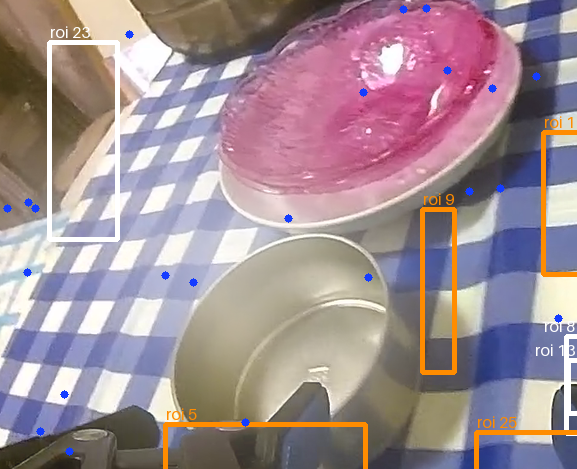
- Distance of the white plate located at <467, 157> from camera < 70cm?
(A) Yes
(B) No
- A
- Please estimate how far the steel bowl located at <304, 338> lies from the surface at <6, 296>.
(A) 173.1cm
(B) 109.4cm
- B
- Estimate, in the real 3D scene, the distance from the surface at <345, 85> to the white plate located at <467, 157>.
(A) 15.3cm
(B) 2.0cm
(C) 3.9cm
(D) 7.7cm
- A
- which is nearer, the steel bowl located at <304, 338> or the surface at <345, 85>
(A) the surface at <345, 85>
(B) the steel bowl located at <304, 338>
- B
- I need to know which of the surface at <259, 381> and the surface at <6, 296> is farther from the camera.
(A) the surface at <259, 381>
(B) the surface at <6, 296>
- B
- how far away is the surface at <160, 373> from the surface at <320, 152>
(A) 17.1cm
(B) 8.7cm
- A
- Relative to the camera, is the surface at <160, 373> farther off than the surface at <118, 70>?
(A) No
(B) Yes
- A
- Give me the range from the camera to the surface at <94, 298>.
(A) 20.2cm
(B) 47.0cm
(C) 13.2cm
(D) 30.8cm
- B
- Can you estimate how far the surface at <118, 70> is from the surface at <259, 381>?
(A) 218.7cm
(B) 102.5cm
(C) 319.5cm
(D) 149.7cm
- D
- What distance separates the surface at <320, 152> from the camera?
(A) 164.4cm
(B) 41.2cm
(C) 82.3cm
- B
